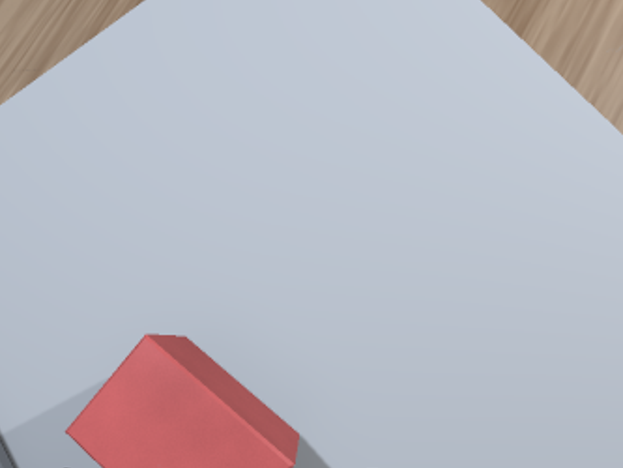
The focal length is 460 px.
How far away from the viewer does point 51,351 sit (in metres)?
0.25

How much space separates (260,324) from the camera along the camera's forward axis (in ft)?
0.82

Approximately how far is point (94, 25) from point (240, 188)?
5.82 inches

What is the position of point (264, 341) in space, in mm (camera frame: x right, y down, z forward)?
(-27, 59, 247)

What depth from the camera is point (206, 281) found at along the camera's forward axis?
25.5 centimetres

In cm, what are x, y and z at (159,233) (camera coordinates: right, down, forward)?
(-8.9, 0.1, 26.2)

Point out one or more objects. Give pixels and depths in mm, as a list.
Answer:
- block [188,440]: 176 mm
- hex key [2,457]: 227 mm

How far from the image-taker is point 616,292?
25.4 cm

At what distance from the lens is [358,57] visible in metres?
0.29

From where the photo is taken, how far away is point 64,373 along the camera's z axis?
0.24 meters

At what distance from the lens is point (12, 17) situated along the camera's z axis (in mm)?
296

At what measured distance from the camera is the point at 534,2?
296 mm
